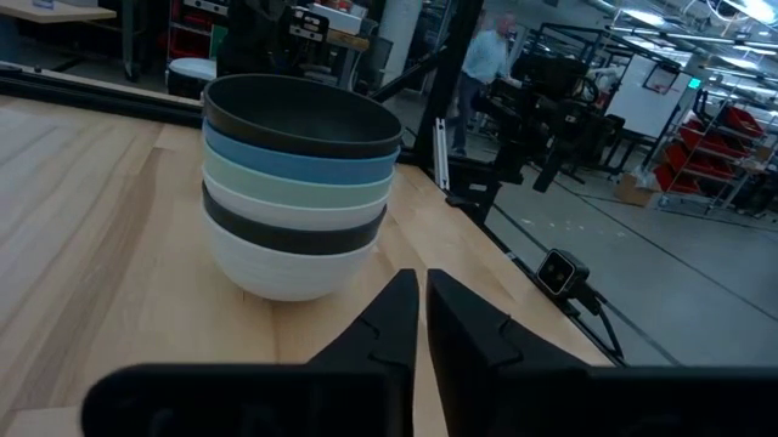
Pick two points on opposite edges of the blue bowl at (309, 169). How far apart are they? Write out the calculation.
True size ≈ 12.7 cm
Opposite edges: (209, 144), (392, 170)
Size in pixels = √((392 - 209)² + (170 - 144)²) = 185 px
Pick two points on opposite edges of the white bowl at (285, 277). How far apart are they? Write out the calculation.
True size ≈ 11.0 cm
Opposite edges: (212, 250), (353, 273)
Size in pixels = √((353 - 212)² + (273 - 250)²) = 143 px
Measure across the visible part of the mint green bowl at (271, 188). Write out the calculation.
True size ≈ 12.9 cm
Opposite edges: (206, 169), (385, 195)
Size in pixels = √((385 - 206)² + (195 - 169)²) = 181 px
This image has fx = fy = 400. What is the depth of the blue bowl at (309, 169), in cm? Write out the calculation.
Depth = focal length · true size / size in pixels = 400 · 12.7 / 185 = 27.5 cm
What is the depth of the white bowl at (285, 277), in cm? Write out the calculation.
Depth = focal length · true size / size in pixels = 400 · 11.0 / 143 = 30.8 cm
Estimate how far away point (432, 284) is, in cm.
9.8
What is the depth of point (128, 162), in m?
0.48
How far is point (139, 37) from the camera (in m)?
3.43
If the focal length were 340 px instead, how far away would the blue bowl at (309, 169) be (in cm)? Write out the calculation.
Depth = focal length · true size / size in pixels = 340 · 12.7 / 185 = 23.3 cm
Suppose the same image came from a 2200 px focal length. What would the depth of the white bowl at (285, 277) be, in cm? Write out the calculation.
Depth = focal length · true size / size in pixels = 2200 · 11.0 / 143 = 169.2 cm
